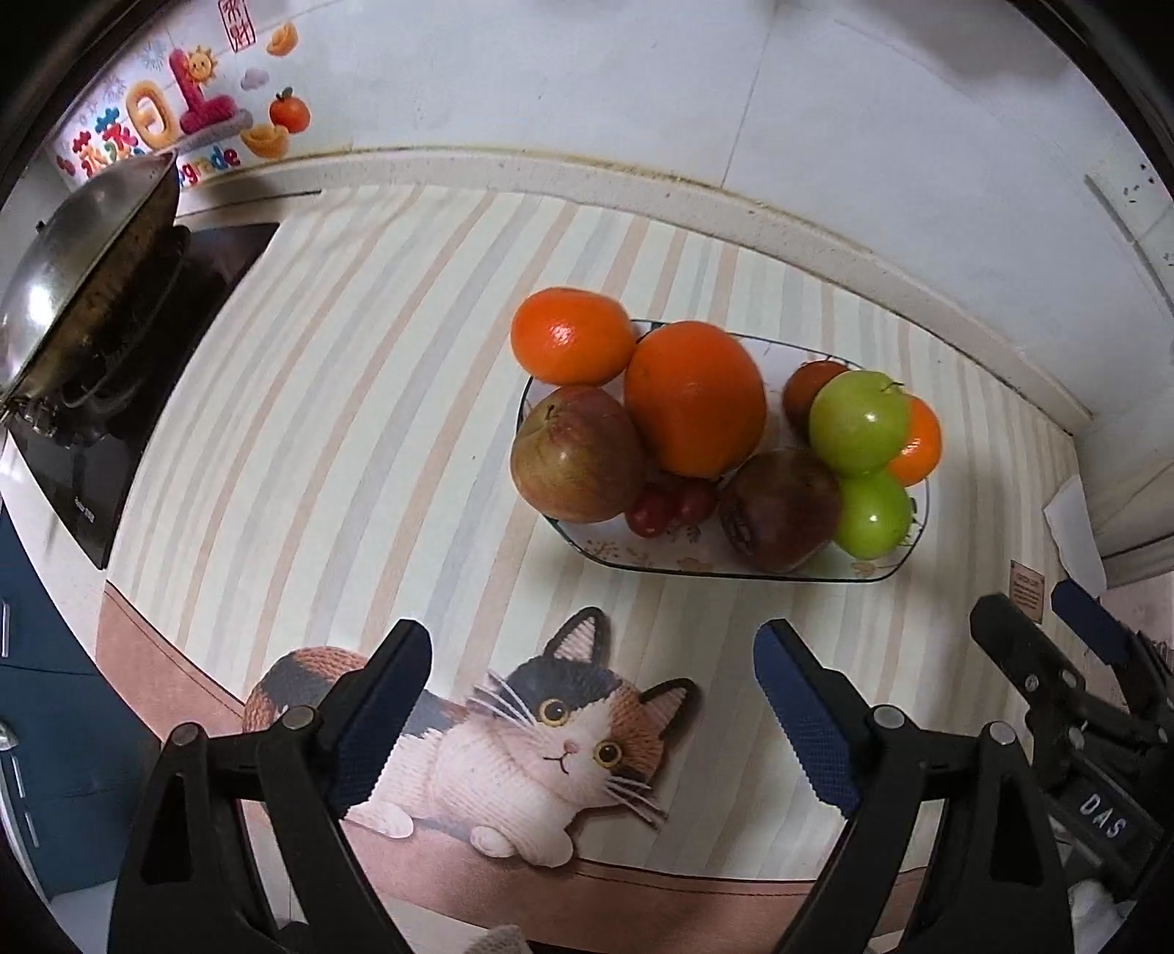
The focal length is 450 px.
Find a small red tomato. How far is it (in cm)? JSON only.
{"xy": [650, 514], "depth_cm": 23.4}
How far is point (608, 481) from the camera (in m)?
0.198
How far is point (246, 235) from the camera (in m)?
0.335
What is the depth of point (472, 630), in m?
0.242
